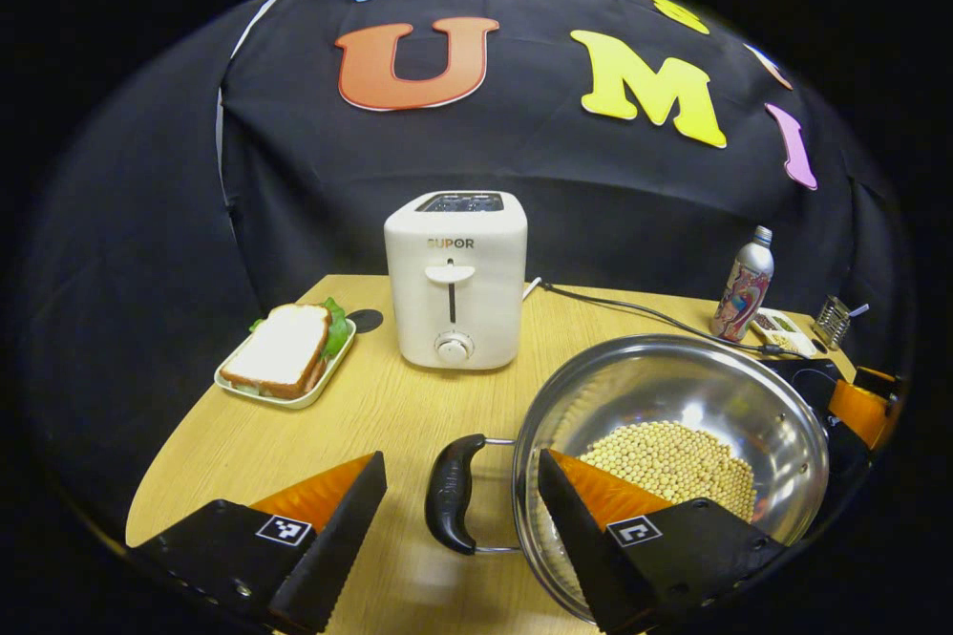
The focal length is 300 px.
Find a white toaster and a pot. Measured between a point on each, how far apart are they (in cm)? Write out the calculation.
White toaster: at (457, 231), depth ≈ 20.9 cm
Pot: at (640, 379), depth ≈ 21.4 cm
Gap across the image ≈ 19.0 cm
Depth gap = 21.4 − 20.9 = 0.5 cm
Total distance = √(gap across the image² + depth gap²) = √(19.0² + 0.5²) = 19.0 cm
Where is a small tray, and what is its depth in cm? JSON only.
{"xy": [305, 400], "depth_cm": 22.8}
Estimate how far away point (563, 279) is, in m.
0.558
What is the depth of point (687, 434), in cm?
19.6
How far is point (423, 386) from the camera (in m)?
0.269
